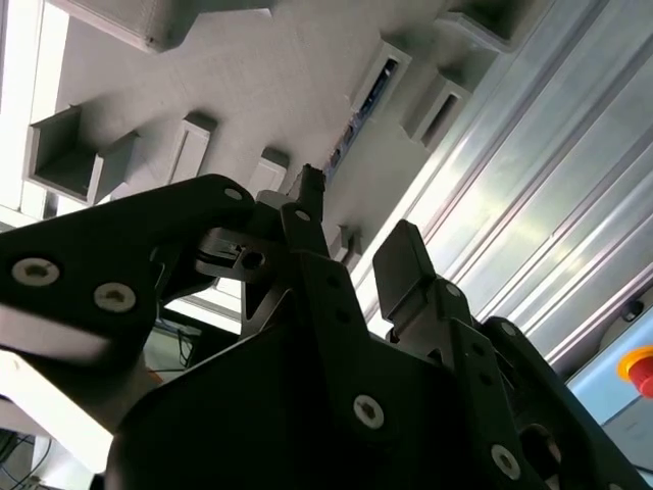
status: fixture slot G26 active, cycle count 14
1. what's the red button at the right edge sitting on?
The red button is sitting on a yellow base.
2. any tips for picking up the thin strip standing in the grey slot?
Grip it lightly by the edges and pull straight out
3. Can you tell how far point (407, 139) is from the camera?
about 23.5 cm
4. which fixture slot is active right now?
The active fixture slot is G26.
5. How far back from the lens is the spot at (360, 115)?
about 21.1 cm
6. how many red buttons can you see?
Just one
